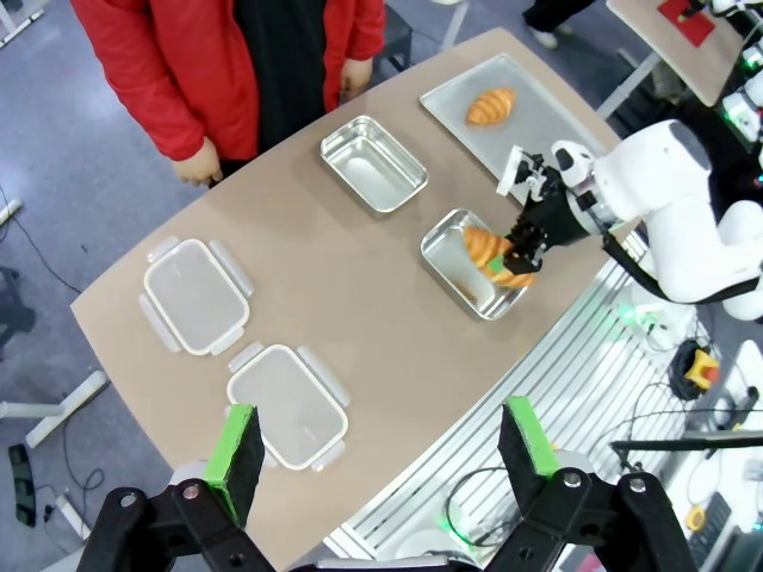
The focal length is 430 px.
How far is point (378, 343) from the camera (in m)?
0.714
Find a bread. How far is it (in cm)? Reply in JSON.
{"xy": [491, 107], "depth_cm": 83.3}
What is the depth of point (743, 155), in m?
1.411
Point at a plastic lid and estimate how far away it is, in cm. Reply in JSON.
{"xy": [303, 422], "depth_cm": 66.3}
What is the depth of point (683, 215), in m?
0.408
